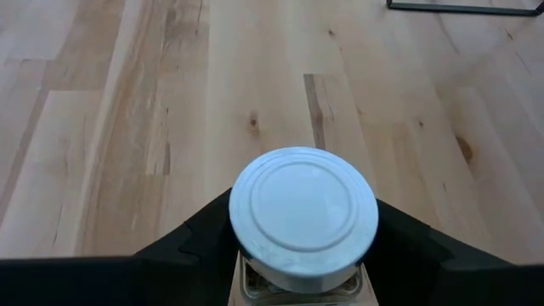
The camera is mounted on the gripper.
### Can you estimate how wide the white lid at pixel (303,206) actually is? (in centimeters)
4.3 centimeters or so.

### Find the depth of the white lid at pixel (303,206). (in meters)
It's about 0.081 meters away.

